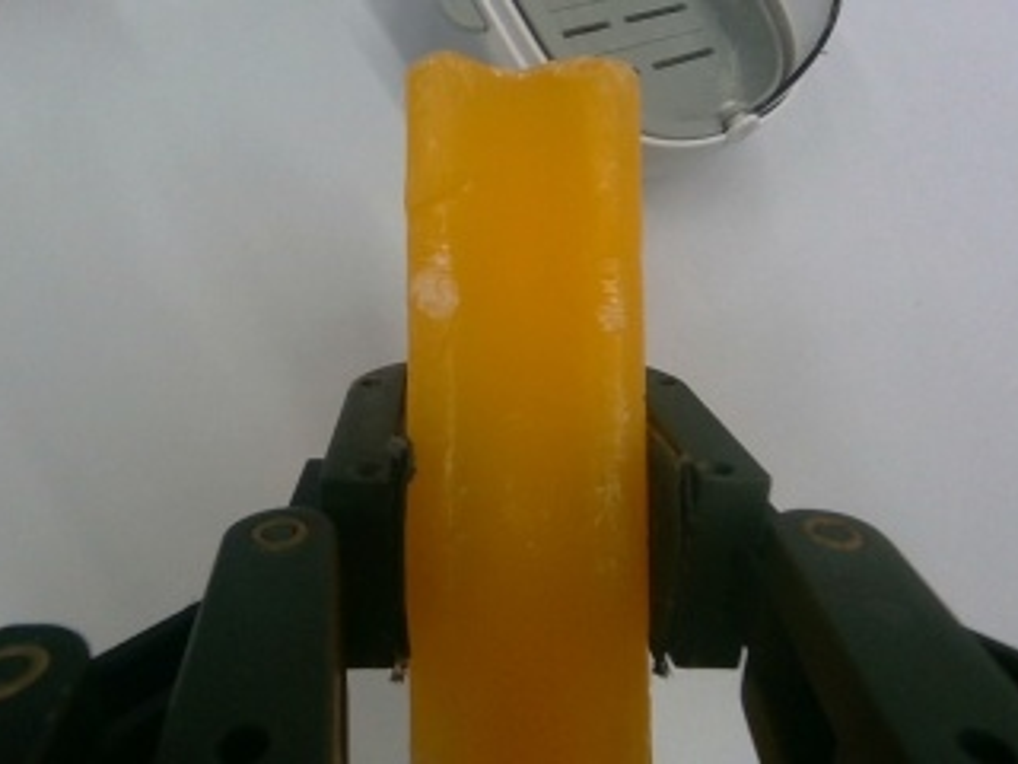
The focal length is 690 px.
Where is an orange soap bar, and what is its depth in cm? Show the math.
Position in the image: (526, 409)
Edges: (408, 409), (644, 409)
Size in pixels = 644 − 408 = 236 px
True size ≈ 2.9 cm
Distance from the camera = focal length × true size / size in pixels = 690 × 2.9 / 236 = 8.5 cm
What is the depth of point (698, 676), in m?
0.20
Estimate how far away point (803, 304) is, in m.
0.22
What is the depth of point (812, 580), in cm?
6.4
